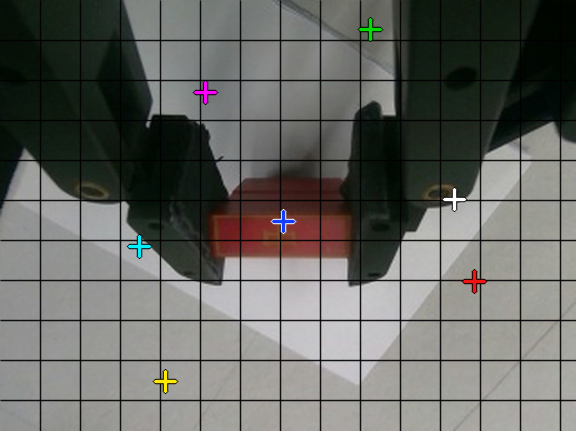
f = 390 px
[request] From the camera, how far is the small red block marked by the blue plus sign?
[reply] Maybe 9.8 cm.
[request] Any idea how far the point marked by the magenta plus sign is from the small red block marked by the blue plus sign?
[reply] About 6.0 cm apart.
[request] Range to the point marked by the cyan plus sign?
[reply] The camera is 15.1 cm from the point marked by the cyan plus sign.
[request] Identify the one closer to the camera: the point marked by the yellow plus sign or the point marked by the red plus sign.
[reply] Closer: the point marked by the red plus sign
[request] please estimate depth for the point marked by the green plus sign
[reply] 12.0 cm, roughly.
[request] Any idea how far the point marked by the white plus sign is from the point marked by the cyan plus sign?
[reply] Looks like 11.7 cm.
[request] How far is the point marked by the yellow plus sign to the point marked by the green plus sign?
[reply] Best guess: 15.8 cm.
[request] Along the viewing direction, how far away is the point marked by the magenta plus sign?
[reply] Roughly 13.2 cm from the viewpoint.
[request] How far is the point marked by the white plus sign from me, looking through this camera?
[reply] 7.7 cm or so.
